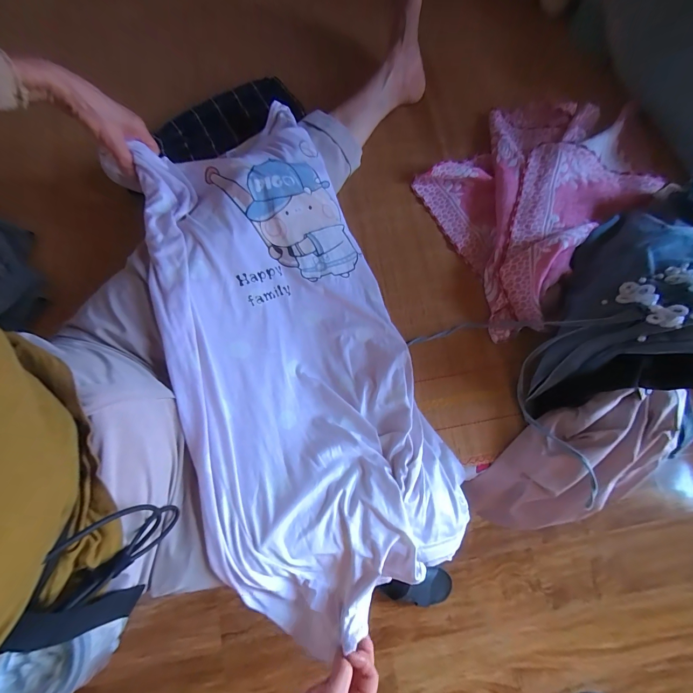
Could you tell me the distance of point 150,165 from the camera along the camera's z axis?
471 millimetres

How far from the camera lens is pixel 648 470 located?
0.53 metres

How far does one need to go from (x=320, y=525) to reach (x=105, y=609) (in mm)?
218

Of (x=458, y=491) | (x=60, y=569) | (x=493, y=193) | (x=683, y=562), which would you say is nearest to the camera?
(x=60, y=569)

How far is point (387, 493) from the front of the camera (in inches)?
16.18

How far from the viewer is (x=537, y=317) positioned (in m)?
0.53

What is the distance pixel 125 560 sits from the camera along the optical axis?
0.31 m

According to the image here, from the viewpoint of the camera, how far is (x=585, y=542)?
0.85m

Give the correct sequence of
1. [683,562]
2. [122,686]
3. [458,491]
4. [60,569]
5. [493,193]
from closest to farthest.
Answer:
1. [60,569]
2. [458,491]
3. [493,193]
4. [122,686]
5. [683,562]

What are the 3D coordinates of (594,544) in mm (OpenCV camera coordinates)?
(655, 524, 845)

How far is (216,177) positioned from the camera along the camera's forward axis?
0.50 metres

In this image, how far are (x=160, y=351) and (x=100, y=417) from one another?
139 millimetres

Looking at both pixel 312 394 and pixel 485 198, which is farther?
pixel 485 198

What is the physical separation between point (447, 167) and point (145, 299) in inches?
22.43

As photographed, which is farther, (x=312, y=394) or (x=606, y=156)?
(x=606, y=156)

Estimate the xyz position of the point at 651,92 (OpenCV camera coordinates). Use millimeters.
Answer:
(607, -505, 636)

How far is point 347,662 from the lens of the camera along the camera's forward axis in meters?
0.38

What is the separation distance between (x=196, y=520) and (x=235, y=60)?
1.09 m

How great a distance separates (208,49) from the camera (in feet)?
2.75

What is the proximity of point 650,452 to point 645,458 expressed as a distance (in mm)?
16

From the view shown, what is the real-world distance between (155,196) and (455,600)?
108.8 cm

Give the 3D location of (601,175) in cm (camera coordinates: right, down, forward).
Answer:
(50.5, -33.9, 63.2)

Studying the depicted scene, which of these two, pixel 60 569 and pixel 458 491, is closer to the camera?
pixel 60 569
